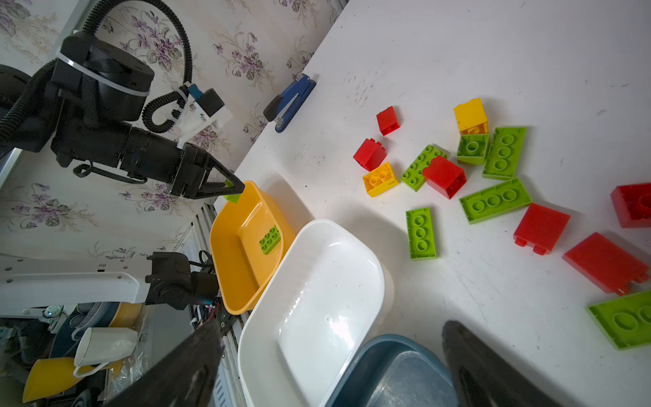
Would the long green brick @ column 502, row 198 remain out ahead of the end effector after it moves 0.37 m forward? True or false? false
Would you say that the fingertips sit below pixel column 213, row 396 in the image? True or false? False.
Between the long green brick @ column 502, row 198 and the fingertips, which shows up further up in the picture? The long green brick @ column 502, row 198 is further up in the picture.
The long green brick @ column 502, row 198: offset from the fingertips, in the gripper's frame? In the end effector's own frame, reaching the long green brick @ column 502, row 198 takes a move of 0.204 m right, 0.029 m down and 0.173 m forward.
